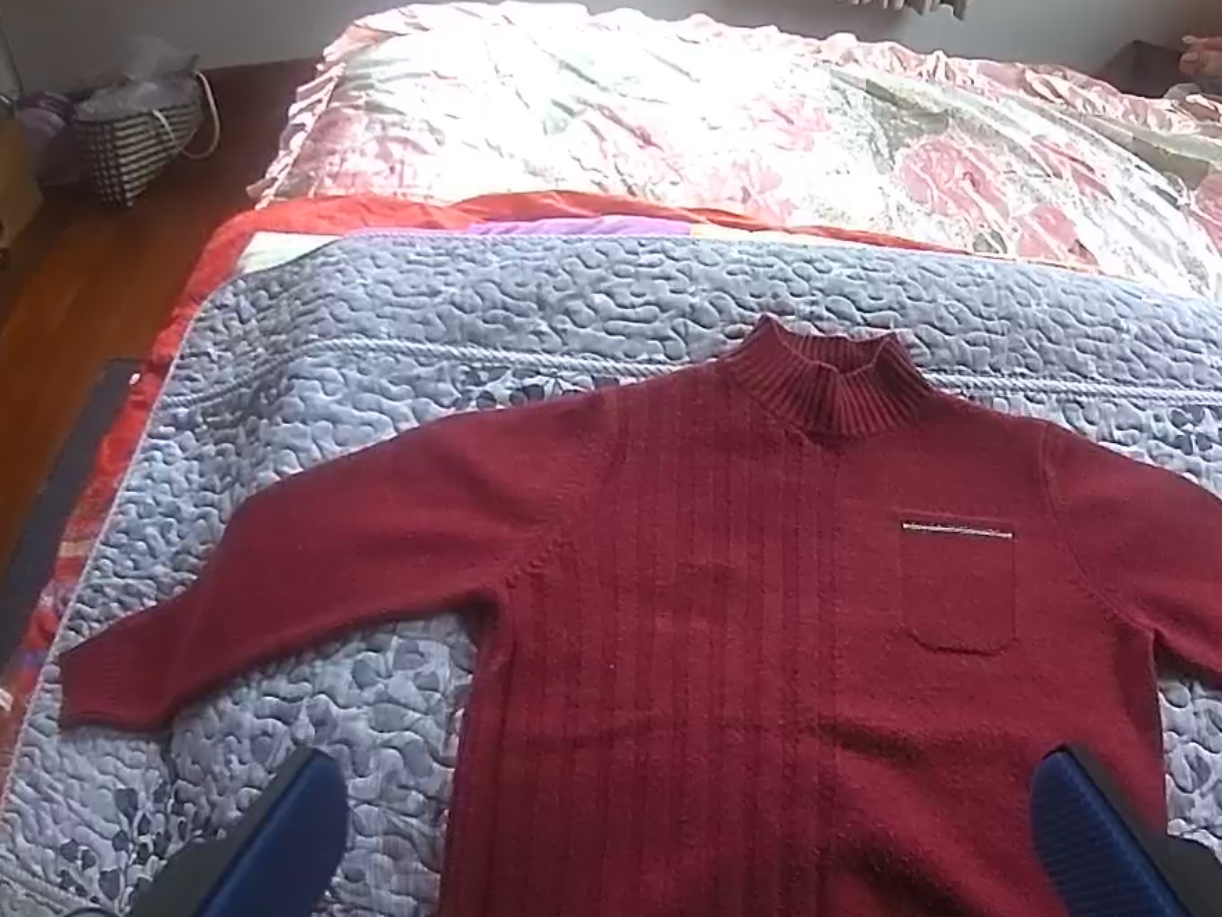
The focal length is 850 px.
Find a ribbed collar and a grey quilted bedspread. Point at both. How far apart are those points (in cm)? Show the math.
Ribbed collar: pixel (830, 387), depth ≈ 66.0 cm
Grey quilted bedspread: pixel (369, 337), depth ≈ 67.5 cm
Offset across the image ≈ 38.5 cm
Depth offset = 67.5 − 66.0 = 1.5 cm
Straight-line distance = √(offset across the image² + depth offset²) = √(38.5² + 1.5²) = 38.5 cm
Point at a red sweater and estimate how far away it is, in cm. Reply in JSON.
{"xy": [793, 606], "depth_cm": 58.1}
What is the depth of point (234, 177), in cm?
186.0
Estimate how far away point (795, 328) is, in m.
0.689
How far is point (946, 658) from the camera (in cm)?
55.9
